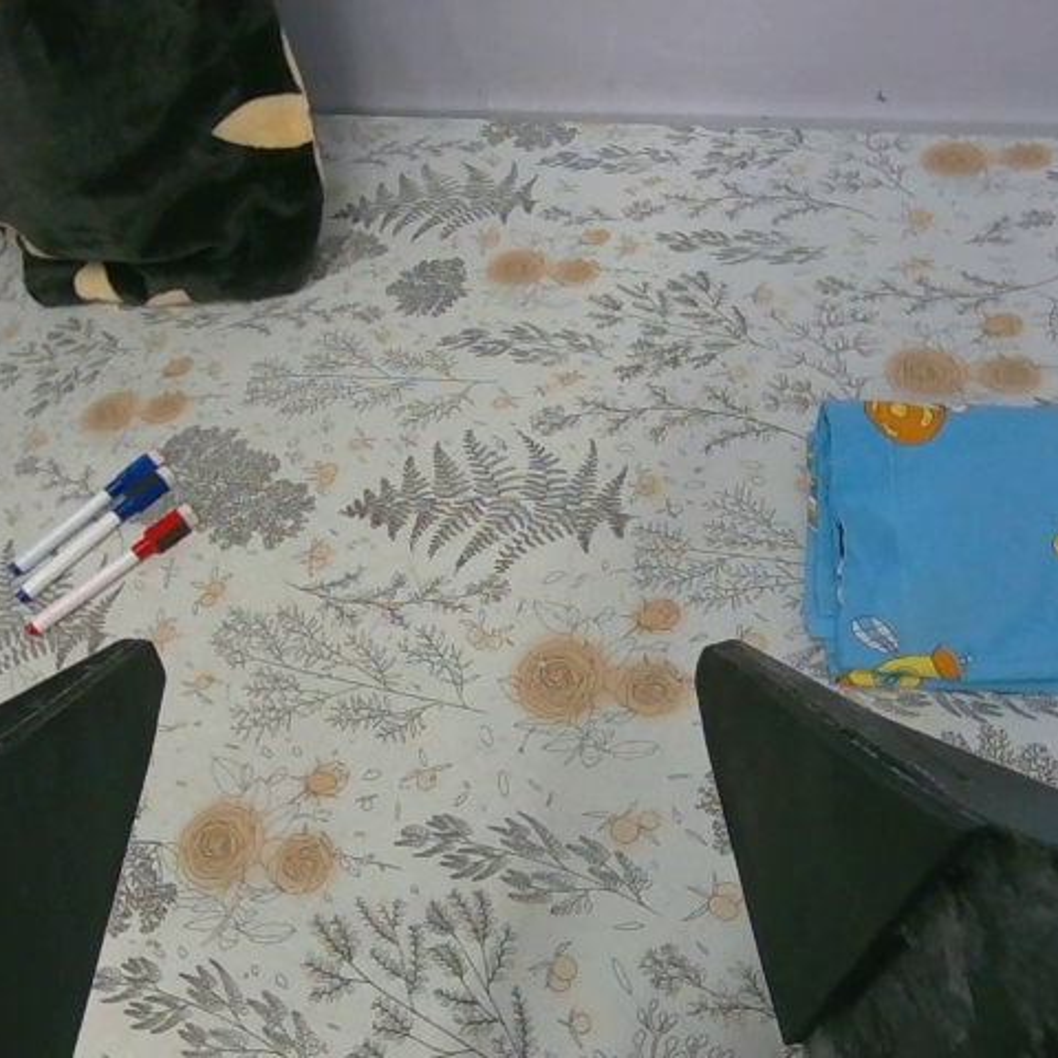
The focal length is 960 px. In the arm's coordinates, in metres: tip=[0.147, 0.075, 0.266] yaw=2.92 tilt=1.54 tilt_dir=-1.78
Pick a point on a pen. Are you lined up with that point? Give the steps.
Pen: pixel (166, 534)
Spot straight below the gripper: (587, 1018)
Offset right in the picture ~ -0.213 m
Offset up in the picture ~ 0.258 m
Picture right, in the arm's axes = (cos(yaw), sin(yaw)) = (cos(2.92), sin(2.92)) = (-0.976, 0.220)
Picture up, in the arm's axes = (-sin(yaw), cos(yaw)) = (-0.220, -0.976)
Move = offset right * picture right + offset up * picture up = -0.213 * (-0.976, 0.220) + 0.258 * (-0.220, -0.976) = (0.151, -0.299) m
Target = tip + move = (0.147, 0.075) + (0.151, -0.299) = (0.298, -0.224) m
Length of the move = sqrt(0.151**2 + (-0.299)**2) = 0.335 m
Lined up (within 0.02 m)? 0.335 >= 0.02, so no
